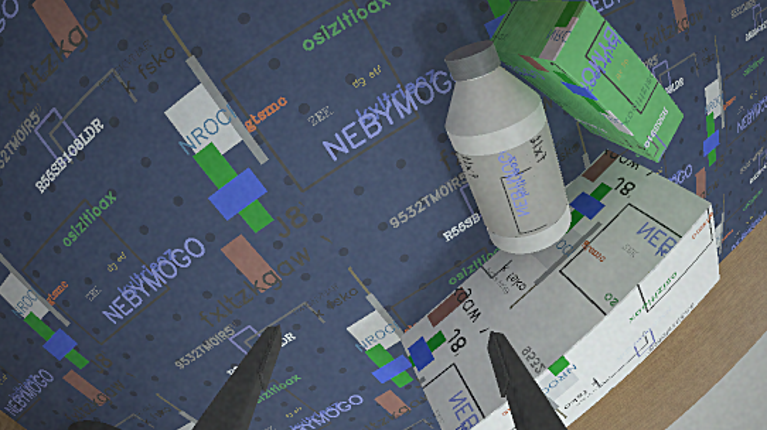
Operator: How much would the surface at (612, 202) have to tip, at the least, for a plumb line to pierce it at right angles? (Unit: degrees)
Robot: 90 deg
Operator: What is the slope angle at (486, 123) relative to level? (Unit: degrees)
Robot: 47 deg
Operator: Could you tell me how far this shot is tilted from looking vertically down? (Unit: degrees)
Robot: 29 deg
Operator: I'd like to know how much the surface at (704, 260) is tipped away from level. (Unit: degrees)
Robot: 0 deg
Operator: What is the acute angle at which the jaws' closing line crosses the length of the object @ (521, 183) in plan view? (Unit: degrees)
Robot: 62 deg
